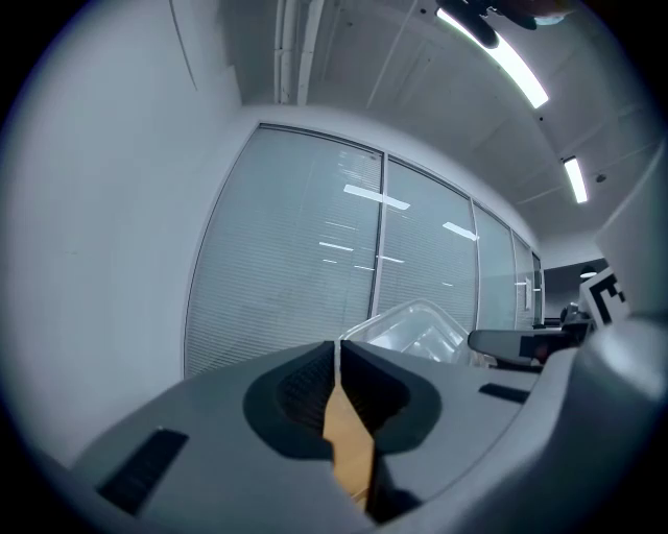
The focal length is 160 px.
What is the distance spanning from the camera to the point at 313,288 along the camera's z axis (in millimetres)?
860

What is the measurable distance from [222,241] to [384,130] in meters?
1.595

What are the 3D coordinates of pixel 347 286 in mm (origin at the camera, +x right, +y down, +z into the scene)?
(68, 113, 904)

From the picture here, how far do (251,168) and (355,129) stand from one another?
2.962 ft

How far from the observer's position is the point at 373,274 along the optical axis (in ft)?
3.121

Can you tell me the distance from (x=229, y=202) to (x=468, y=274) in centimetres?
189.5

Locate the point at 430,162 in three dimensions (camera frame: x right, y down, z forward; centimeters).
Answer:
(91.6, -101.2, 121.7)

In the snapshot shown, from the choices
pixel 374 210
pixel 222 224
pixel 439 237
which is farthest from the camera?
pixel 439 237

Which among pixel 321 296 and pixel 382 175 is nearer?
pixel 321 296

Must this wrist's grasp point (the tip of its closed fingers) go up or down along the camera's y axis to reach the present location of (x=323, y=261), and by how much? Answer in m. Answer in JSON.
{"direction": "up", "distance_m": 0.086}

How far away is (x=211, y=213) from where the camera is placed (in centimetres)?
76.2

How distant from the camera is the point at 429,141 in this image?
128.5 centimetres

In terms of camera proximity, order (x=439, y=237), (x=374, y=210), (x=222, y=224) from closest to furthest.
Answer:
(x=222, y=224) < (x=374, y=210) < (x=439, y=237)

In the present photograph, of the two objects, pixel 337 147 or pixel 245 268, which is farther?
pixel 337 147

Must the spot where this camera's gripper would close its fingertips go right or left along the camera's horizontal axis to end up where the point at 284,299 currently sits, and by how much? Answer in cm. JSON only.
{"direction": "left", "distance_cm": 28.2}

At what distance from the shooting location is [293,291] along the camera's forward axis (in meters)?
0.834

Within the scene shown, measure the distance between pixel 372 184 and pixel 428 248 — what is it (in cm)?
63.2

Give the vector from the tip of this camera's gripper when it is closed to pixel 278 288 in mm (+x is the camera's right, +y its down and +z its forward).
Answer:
(-316, 63, 707)

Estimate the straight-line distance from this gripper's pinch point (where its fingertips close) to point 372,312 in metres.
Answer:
0.853

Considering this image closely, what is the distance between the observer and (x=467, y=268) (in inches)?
45.39

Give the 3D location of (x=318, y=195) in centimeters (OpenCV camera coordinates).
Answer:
(-10.3, -45.1, 93.9)

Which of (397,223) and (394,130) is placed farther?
(394,130)

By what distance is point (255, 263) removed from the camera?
805mm

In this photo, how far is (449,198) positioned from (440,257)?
631 mm

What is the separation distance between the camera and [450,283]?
1.084 m

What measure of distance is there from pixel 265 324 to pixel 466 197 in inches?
82.37

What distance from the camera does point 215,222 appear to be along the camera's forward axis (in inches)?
30.55
